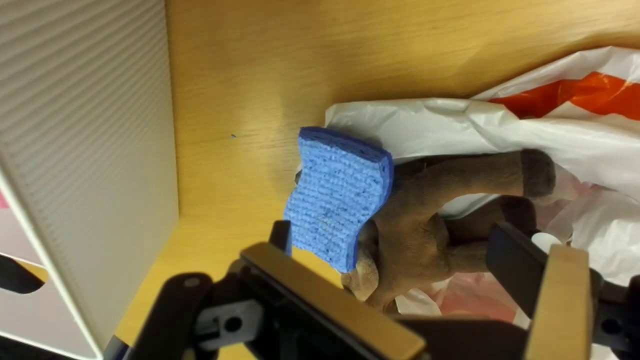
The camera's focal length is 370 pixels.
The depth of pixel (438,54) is 0.233 m.
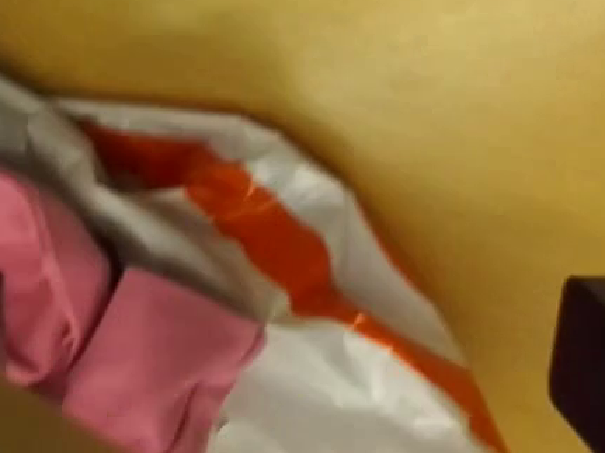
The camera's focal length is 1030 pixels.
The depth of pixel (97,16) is 0.317 m.
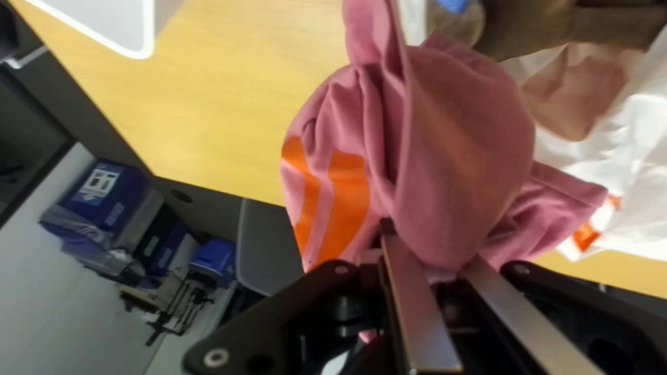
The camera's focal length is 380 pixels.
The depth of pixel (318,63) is 0.447 m.
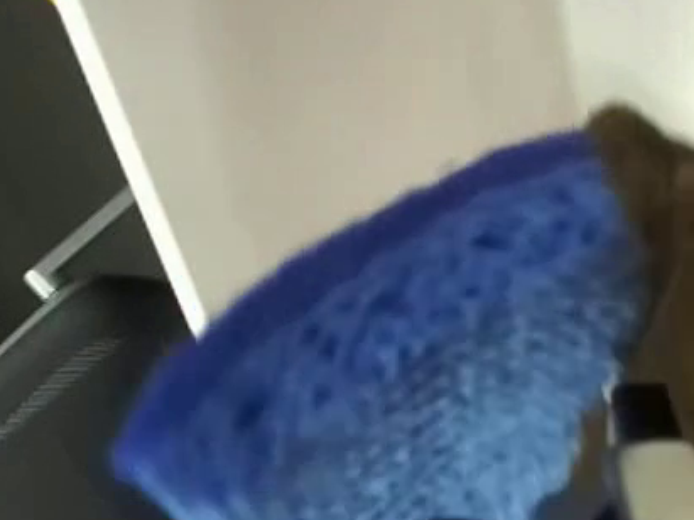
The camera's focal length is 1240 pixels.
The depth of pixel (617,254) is 0.163 m.
